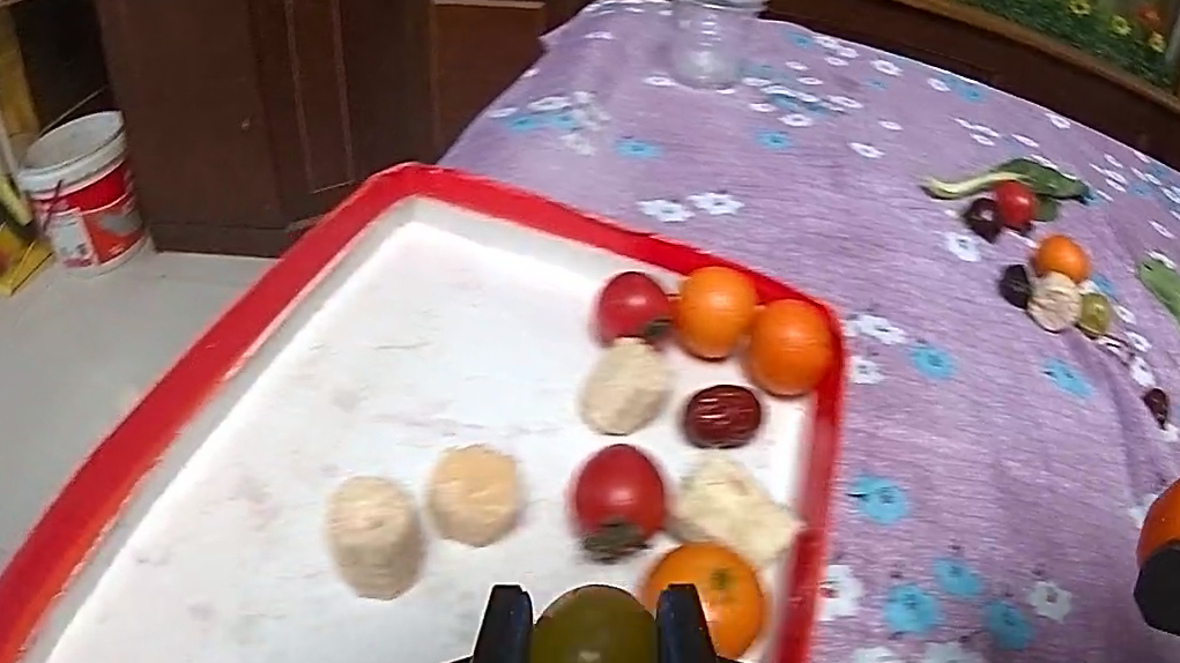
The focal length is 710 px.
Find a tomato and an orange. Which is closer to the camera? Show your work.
Tomato: pixel (616, 497), depth ≈ 19.8 cm
Orange: pixel (732, 596), depth ≈ 17.5 cm
Compare the depths: 17.5 < 19.8
Answer: orange
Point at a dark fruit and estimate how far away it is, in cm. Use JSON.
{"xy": [726, 414], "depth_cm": 24.0}
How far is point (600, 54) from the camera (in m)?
0.51
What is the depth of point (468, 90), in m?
1.36
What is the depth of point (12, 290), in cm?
140.6
